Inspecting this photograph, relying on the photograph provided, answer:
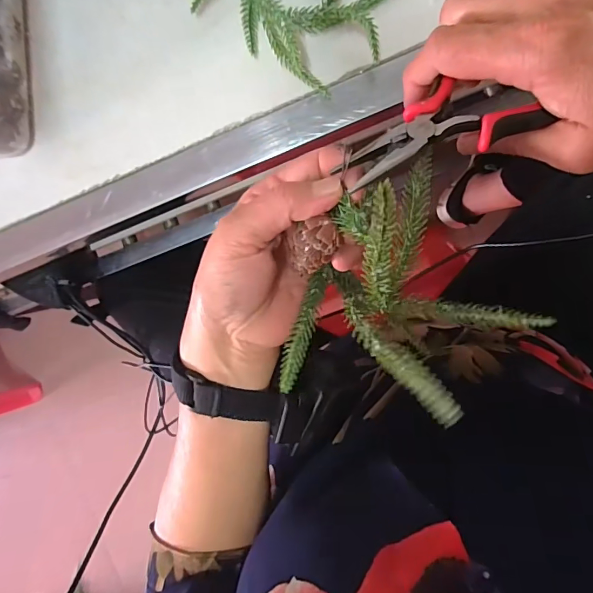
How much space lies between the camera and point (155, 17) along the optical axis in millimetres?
286

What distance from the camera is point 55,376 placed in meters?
1.264

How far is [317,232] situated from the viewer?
0.630ft

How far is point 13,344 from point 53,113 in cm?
109.3

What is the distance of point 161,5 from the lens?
28.4 cm

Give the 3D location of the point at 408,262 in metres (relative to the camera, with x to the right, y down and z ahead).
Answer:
(0.051, -0.016, 0.188)

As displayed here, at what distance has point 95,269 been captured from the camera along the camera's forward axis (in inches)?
21.60

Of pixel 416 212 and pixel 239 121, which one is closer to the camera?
pixel 416 212

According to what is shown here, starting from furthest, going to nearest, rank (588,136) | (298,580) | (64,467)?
(64,467), (298,580), (588,136)

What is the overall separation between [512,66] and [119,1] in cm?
27.0

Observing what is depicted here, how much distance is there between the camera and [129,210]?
0.315 meters

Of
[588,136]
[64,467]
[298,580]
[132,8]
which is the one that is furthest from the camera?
[64,467]

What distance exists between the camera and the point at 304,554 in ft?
0.748

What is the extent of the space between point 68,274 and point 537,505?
51.7 centimetres

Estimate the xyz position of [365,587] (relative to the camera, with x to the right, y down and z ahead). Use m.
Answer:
(0.031, 0.129, 0.201)

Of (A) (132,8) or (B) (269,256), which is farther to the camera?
(A) (132,8)

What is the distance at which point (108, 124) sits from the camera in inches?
11.84

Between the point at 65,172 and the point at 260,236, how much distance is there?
20.0cm

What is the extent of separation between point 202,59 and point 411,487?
11.82 inches

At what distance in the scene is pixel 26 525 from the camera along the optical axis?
1321 mm

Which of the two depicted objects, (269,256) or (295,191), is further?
(269,256)

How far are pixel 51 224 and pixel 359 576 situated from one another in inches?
11.93

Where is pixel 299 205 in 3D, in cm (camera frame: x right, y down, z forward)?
(0.2, -4.2, 18.9)
